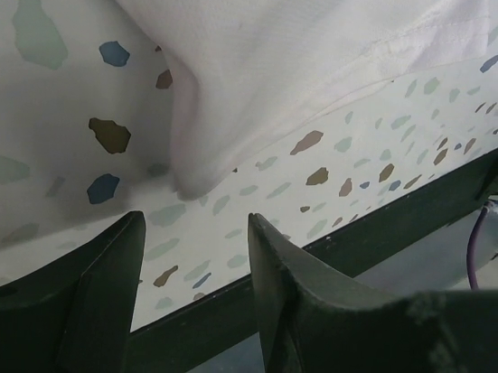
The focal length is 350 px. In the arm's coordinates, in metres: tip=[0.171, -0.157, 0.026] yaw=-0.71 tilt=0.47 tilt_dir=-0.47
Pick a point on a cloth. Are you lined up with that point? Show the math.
Cloth: at (277, 32)
Where the gripper would land: (179, 189)
Gap right in the image ≈ 0.043 m
Gap up in the image ≈ 0.065 m
Image right, in the arm's axes = (cos(yaw), sin(yaw)) = (cos(-0.71), sin(-0.71)) = (0.758, -0.652)
Image up, in the arm's axes = (-sin(yaw), cos(yaw)) = (0.652, 0.758)
Move = gap right · image right + gap up · image up = 0.043 · (0.758, -0.652) + 0.065 · (0.652, 0.758) = (0.075, 0.021) m
Target = tip + move = (0.171, -0.157) + (0.075, 0.021) = (0.246, -0.136) m
Distance to move = √(0.075² + 0.021²) = 0.078 m
Lined up (within 0.02 m)? 0.078 ≥ 0.02, so no
